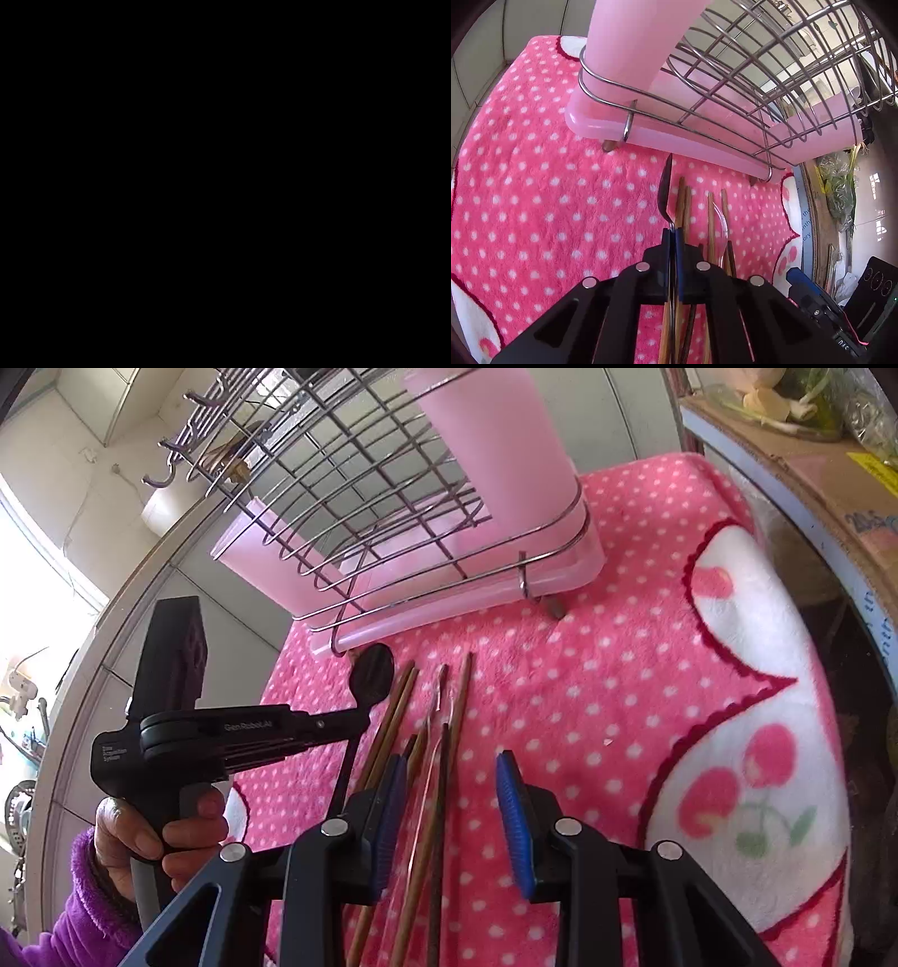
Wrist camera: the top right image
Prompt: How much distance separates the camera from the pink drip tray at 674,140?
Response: 13.3 cm

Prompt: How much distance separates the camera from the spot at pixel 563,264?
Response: 9.8 cm

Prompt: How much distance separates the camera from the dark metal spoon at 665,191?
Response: 12.9 cm

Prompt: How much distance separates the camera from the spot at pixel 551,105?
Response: 11.7 cm

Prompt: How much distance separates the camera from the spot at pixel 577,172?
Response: 12.2 cm

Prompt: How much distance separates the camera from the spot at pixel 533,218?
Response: 9.4 cm

